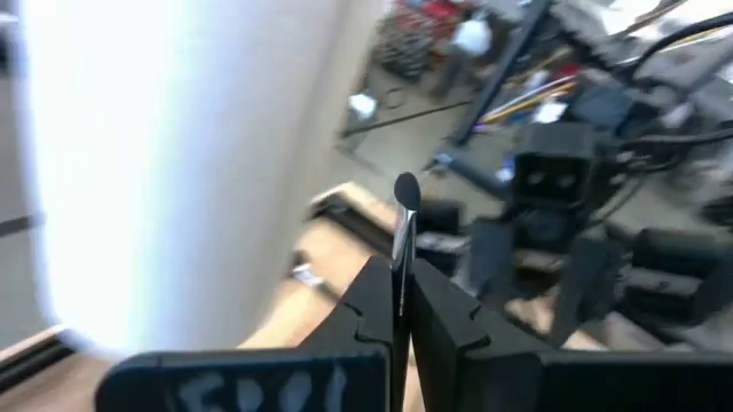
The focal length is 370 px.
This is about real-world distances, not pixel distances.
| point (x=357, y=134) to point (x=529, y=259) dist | 137.9 in |
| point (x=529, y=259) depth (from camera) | 9.9 in |
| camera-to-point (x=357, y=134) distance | 144.0 in |
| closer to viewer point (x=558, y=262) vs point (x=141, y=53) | Point (x=141, y=53) |
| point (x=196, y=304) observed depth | 8.4 in |
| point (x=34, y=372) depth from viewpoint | 13.5 in |
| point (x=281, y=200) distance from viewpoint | 7.7 in |
